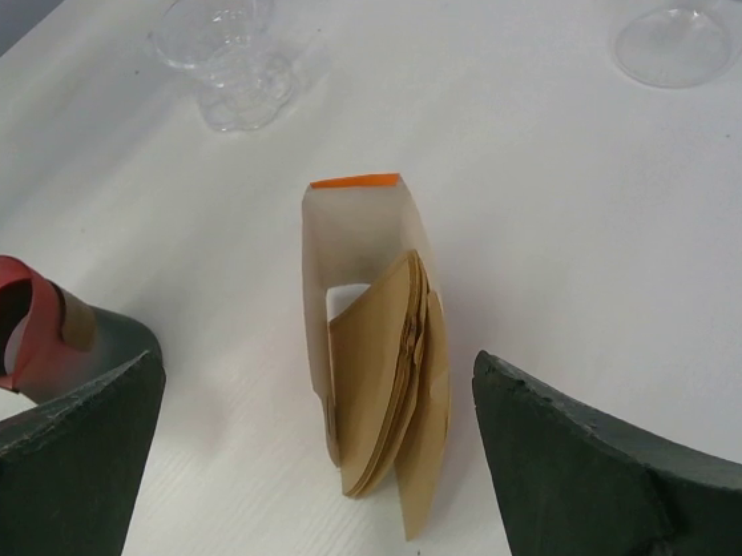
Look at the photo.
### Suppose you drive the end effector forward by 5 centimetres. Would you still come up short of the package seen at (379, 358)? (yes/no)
Yes.

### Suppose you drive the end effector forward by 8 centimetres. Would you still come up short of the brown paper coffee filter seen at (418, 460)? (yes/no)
No.

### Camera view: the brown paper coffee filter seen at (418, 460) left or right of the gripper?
Pretty sure it's right.

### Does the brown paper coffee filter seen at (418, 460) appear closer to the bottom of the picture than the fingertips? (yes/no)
Yes.

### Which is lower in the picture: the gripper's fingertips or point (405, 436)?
Point (405, 436) is lower in the picture.

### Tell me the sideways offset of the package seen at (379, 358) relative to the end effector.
Something like 32 millimetres to the right.

